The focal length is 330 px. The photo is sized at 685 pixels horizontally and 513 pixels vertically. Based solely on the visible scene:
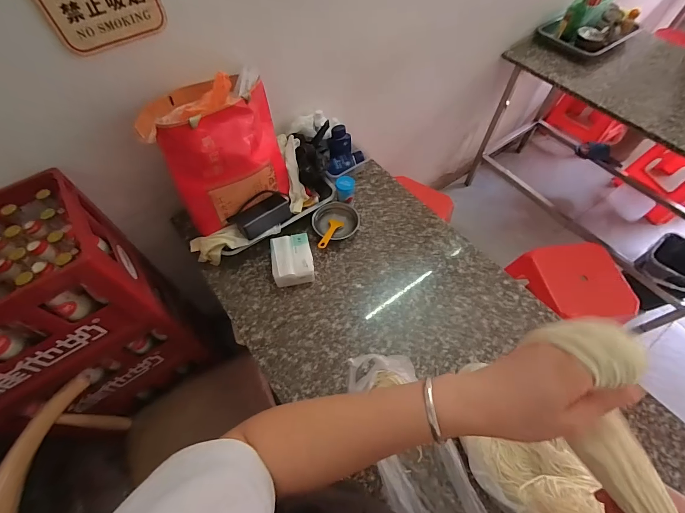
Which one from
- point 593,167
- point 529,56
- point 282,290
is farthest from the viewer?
point 593,167

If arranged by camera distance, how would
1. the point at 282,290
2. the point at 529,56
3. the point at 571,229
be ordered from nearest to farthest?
1. the point at 282,290
2. the point at 529,56
3. the point at 571,229

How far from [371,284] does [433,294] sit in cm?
15.0

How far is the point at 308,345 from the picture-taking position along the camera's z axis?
27.89 inches

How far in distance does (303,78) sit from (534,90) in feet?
4.362

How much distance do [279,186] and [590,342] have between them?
717 millimetres

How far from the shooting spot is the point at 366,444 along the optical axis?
27.5 cm

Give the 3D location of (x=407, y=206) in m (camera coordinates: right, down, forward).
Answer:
(0.178, -0.137, 0.913)

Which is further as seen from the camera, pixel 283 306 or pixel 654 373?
pixel 654 373

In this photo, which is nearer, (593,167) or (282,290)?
(282,290)

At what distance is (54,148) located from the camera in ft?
2.632

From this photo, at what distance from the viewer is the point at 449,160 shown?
1.770 m

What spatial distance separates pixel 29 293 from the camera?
0.522 m

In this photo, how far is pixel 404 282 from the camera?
0.780 meters

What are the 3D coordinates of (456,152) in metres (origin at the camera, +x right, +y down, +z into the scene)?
(0.597, -0.546, 1.744)

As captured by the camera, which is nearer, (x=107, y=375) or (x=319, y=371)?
(x=319, y=371)

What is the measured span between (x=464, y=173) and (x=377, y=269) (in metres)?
1.275

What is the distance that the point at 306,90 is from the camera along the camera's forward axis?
1024 mm

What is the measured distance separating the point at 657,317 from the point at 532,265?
0.775 m

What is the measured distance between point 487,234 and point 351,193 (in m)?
1.305

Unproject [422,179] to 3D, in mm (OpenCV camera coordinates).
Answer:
(436, -419, 1801)

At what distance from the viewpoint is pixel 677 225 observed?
1668 mm

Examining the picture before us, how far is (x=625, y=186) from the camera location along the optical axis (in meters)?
1.825
